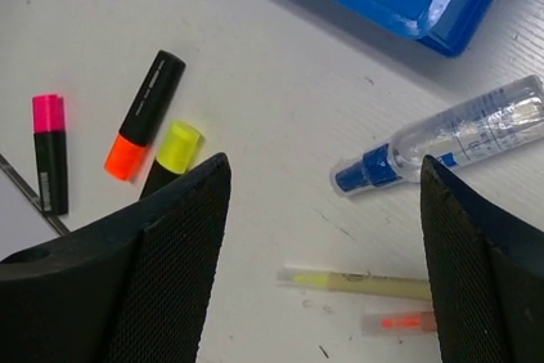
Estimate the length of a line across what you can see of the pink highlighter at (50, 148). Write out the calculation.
True size: about 10.4 cm
Edge pixels: (47, 94), (54, 215)
Size in pixels = sqrt((54 - 47)^2 + (215 - 94)^2) = 121 px
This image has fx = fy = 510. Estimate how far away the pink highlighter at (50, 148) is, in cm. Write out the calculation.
Distance from the camera = focal length * true size / size in pixels = 510 * 10.4 / 121 = 43.8 cm
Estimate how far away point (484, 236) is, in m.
0.087
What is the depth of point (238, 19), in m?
0.370
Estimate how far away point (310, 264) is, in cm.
33.3
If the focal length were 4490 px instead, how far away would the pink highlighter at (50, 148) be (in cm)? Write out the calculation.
Distance from the camera = focal length * true size / size in pixels = 4490 * 10.4 / 121 = 385.9 cm
